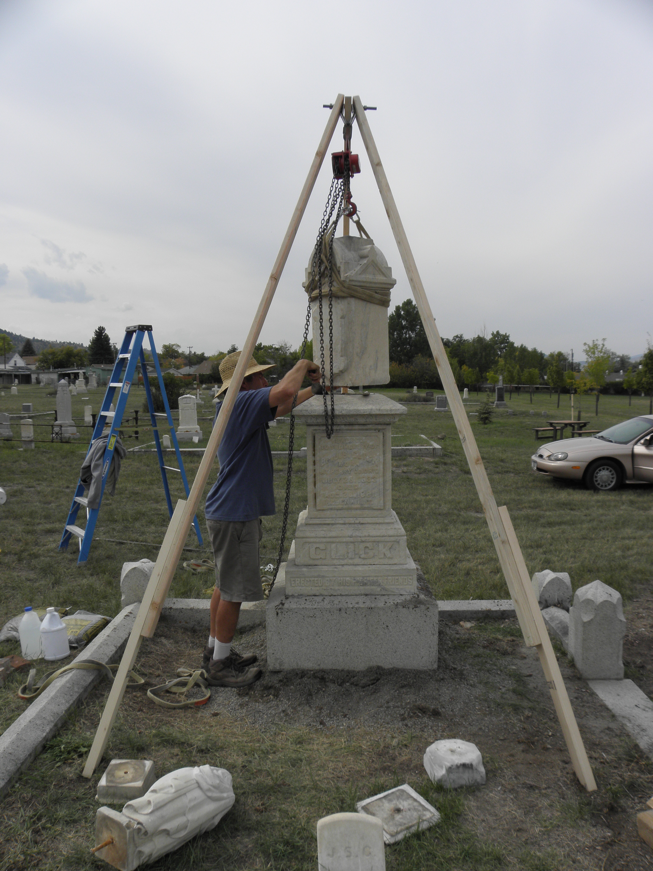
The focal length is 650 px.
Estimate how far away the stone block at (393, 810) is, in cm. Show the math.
Opposite edges: (356, 804), (440, 818)
True size ≈ 30.8 cm
Size in pixels = sqrt((440 - 356)^2 + (818 - 804)^2) = 85 px
Depth = focal length * true size / size in pixels = 650 * 30.8 / 85 = 235.5 cm
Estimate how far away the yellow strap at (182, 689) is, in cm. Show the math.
Opposite edges: (146, 692), (207, 684)
True size ≈ 32.0 cm
Size in pixels = sqrt((207 - 146)^2 + (692 - 684)^2) = 62 px
Depth = focal length * true size / size in pixels = 650 * 32.0 / 62 = 335.5 cm
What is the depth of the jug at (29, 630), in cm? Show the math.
Opposite edges: (29, 606), (30, 660)
True size ≈ 33.0 cm
Size in pixels = sqrt((30 - 29)^2 + (660 - 606)^2) = 54 px
Depth = focal length * true size / size in pixels = 650 * 33.0 / 54 = 397.2 cm
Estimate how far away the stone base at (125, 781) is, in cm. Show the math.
Opposite edges: (99, 781), (155, 781)
True size ≈ 22.5 cm
Size in pixels = 155 - 99 = 56 px
Depth = focal length * true size / size in pixels = 650 * 22.5 / 56 = 261.2 cm
